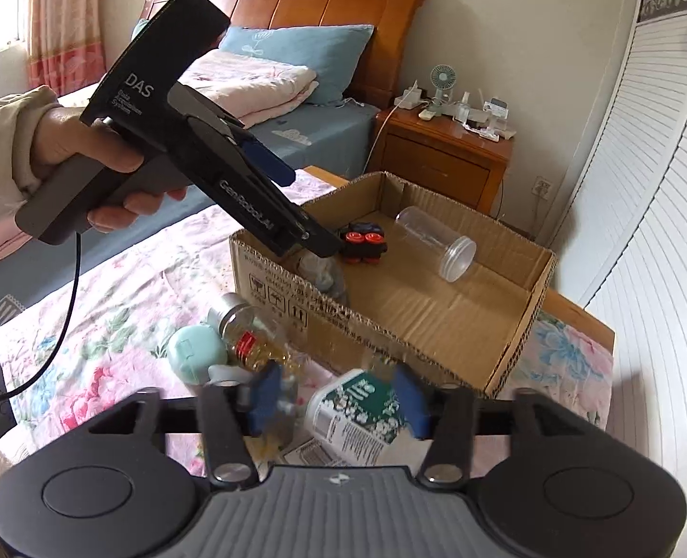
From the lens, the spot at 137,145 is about 15 cm away.
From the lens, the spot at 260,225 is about 17 cm away.
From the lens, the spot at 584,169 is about 116 cm away.
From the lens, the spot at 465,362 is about 31 cm away.
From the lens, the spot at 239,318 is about 29 cm away.
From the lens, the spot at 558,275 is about 112 cm away.
